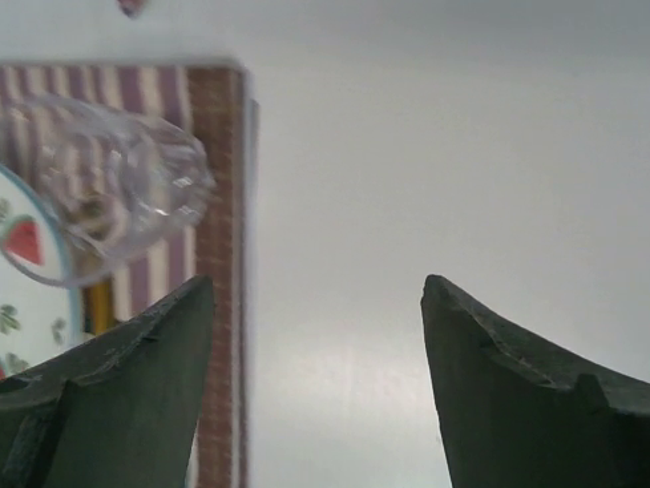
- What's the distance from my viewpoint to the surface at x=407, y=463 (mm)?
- It's roughly 304mm from the lens.
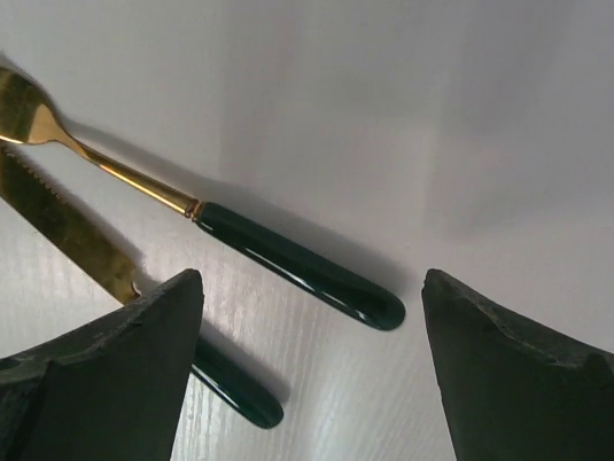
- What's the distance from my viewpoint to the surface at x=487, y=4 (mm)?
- It's roughly 122mm from the lens.
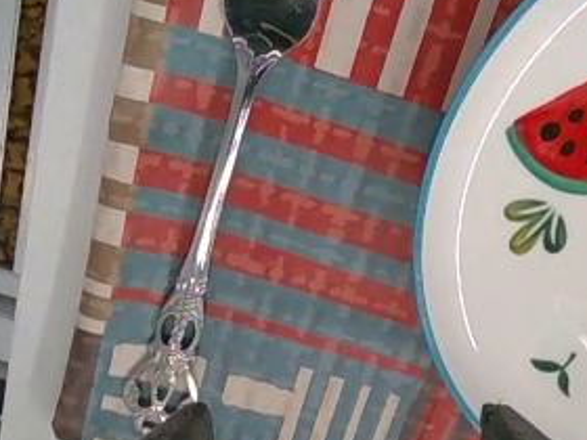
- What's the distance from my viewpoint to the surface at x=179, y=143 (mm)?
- It's roughly 256mm from the lens.
